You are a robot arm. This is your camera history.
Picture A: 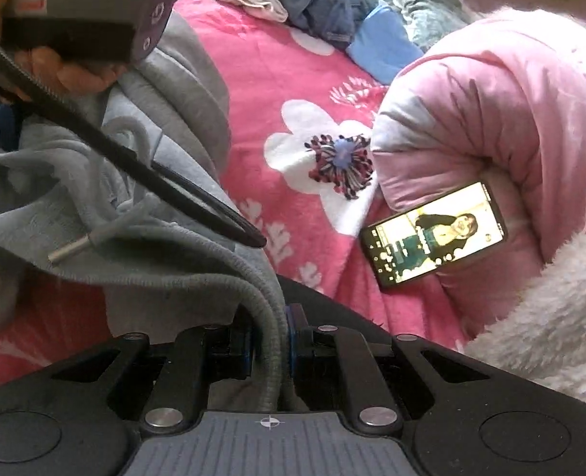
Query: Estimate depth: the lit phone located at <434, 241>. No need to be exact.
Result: 38 centimetres
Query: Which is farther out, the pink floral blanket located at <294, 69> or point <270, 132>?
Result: the pink floral blanket located at <294, 69>
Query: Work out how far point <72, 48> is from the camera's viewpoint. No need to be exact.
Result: 13 centimetres
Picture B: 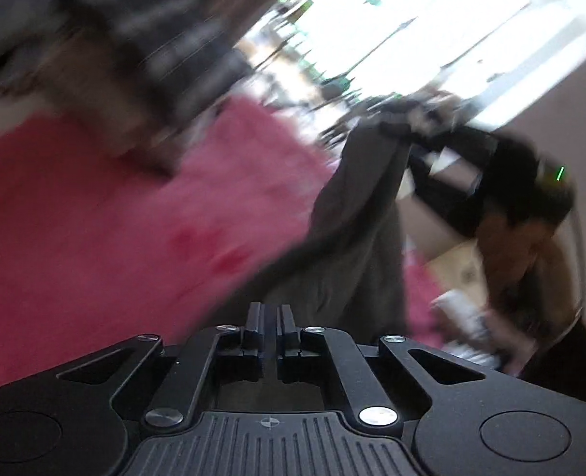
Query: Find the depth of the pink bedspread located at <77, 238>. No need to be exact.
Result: 33 centimetres
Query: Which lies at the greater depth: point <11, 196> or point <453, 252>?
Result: point <453, 252>
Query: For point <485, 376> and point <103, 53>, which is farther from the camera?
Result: point <103, 53>
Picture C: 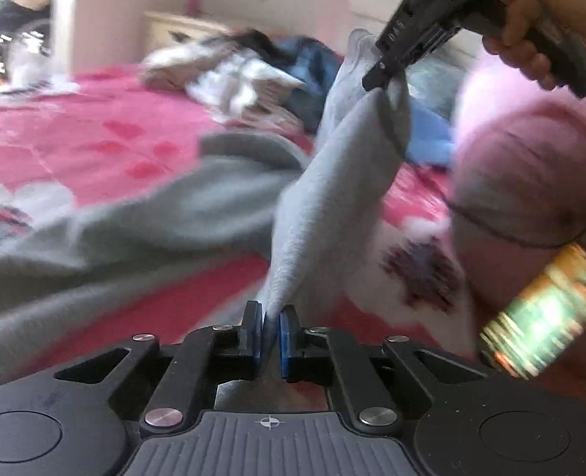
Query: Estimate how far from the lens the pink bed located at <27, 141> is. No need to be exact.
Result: 42 centimetres
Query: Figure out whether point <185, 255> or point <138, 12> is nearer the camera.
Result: point <185, 255>
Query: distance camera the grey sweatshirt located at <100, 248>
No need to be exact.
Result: 26 centimetres
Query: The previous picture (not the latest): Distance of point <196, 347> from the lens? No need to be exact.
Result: 9 centimetres
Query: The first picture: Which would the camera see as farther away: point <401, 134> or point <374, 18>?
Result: point <374, 18>
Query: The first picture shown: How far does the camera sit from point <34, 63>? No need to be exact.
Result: 13 centimetres
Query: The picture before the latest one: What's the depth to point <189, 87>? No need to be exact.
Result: 41 centimetres
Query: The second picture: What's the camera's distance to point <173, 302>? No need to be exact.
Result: 38 centimetres
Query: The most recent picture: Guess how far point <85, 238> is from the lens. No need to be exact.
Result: 26 centimetres
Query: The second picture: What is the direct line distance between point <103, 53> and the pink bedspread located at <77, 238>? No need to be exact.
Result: 20 centimetres
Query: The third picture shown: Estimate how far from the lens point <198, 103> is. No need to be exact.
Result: 65 centimetres
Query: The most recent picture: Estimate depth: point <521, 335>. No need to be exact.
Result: 29 centimetres
